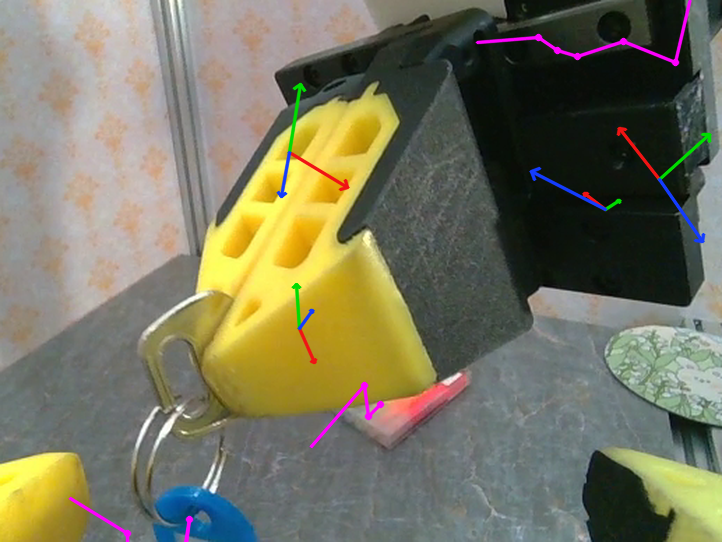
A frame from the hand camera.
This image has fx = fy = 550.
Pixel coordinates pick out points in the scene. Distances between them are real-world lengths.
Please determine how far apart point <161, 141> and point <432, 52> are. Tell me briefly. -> Approximately 81.0 centimeters.
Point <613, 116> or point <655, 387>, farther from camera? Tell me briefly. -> Farther: point <655, 387>
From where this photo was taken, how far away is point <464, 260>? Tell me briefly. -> 10.5 centimeters.
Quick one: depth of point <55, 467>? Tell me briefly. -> Estimated at 8.3 centimeters.
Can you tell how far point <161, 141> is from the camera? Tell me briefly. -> Around 83.0 centimeters.
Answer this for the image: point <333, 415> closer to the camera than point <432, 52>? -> no
